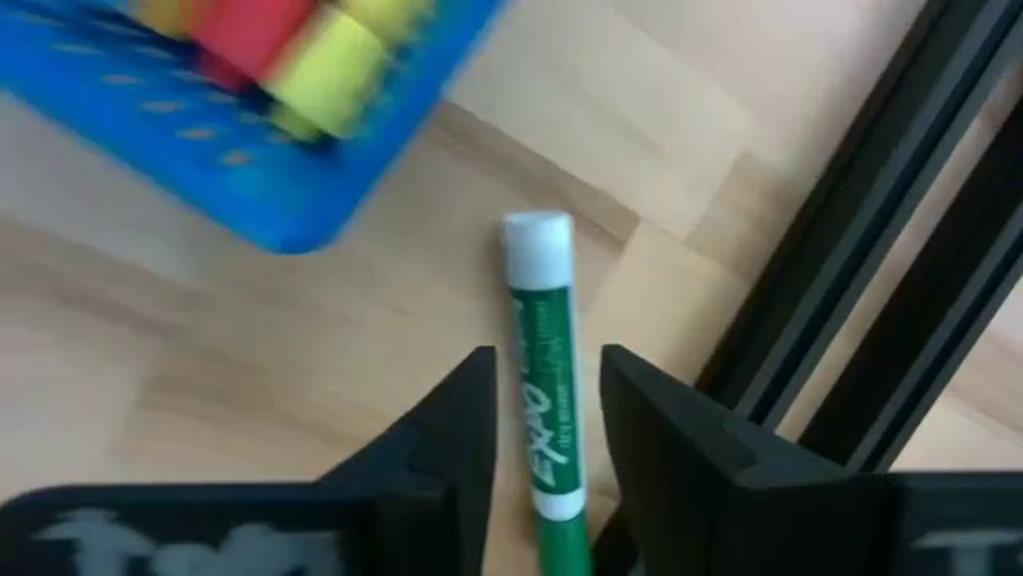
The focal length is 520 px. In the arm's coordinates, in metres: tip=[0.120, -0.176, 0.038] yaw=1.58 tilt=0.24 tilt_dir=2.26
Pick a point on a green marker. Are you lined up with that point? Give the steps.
Green marker: pixel (537, 231)
Where the gripper would land: (516, 315)
Gap right in the picture: about 0.006 m
Gap up in the picture: about 0.025 m
Picture right, in the arm's axes = (cos(yaw), sin(yaw)) = (cos(1.58), sin(1.58)) = (-0.009, 1.000)
Picture up, in the arm's axes = (-sin(yaw), cos(yaw)) = (-1.000, -0.009)
Move = gap right * picture right + gap up * picture up = 0.006 * (-0.009, 1.000) + 0.025 * (-1.000, -0.009) = (-0.025, 0.006) m
Goal = tip + move = (0.120, -0.176) + (-0.025, 0.006) = (0.095, -0.170) m
Length of the move = sqrt((-0.025)^2 + 0.006^2) = 0.026 m
Lined up (within 0.02 m)? 0.026 >= 0.02, so no
